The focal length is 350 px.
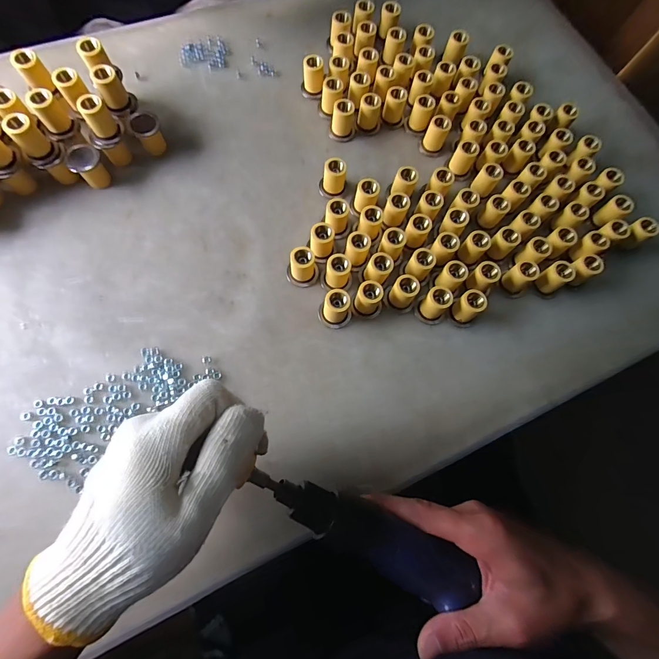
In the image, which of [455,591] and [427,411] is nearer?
[455,591]

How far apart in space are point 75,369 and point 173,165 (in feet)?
0.745

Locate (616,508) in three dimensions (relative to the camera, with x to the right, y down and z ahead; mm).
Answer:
(985, 616, 1206)

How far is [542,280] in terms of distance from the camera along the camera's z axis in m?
0.345

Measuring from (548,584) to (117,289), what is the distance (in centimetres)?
40.1

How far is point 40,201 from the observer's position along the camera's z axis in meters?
0.350

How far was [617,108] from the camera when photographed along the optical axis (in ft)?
1.422

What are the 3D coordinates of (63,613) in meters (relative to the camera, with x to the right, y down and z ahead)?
(-0.125, 0.134, 0.166)

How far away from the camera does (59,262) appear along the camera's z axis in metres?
0.332

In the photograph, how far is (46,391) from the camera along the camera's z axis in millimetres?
295

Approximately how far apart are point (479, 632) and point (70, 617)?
0.223 metres

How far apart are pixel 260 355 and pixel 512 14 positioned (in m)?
0.543

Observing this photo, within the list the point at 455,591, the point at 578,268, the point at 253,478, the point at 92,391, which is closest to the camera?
the point at 253,478

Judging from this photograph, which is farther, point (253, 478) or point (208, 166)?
point (208, 166)

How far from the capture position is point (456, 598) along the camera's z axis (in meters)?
0.231

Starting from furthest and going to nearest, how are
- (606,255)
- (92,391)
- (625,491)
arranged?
(625,491), (606,255), (92,391)

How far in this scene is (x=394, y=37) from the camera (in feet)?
1.337

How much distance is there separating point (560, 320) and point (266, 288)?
11.51 inches

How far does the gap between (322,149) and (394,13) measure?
19.2 cm

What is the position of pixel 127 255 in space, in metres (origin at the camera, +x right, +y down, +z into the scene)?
(-0.194, -0.071, 0.337)

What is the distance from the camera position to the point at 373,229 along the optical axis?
1.107ft

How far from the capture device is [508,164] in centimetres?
39.3

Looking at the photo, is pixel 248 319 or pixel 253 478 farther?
pixel 248 319
